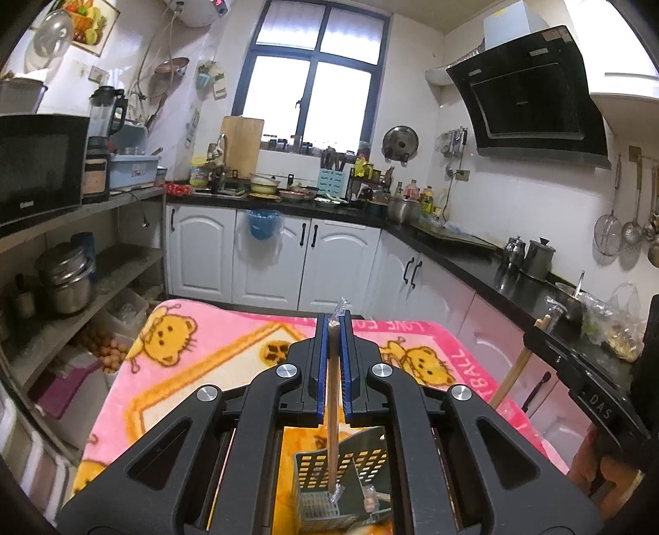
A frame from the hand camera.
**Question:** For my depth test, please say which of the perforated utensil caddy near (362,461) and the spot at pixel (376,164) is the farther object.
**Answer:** spot at pixel (376,164)

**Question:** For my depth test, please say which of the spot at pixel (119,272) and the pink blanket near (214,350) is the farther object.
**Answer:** spot at pixel (119,272)

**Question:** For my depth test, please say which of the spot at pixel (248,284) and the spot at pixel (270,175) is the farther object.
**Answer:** spot at pixel (270,175)

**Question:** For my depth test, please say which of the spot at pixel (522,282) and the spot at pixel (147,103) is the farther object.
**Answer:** spot at pixel (147,103)

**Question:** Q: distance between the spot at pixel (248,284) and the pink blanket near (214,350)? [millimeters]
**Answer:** 1029

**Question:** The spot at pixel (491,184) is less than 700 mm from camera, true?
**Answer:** no

